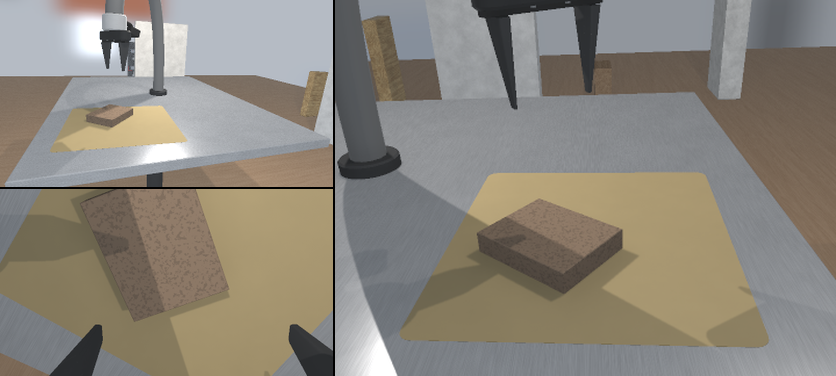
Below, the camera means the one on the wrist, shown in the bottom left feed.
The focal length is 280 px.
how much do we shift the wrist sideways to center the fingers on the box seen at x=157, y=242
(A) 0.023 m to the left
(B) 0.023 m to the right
A
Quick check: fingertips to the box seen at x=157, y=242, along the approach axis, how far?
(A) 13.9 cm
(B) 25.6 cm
A
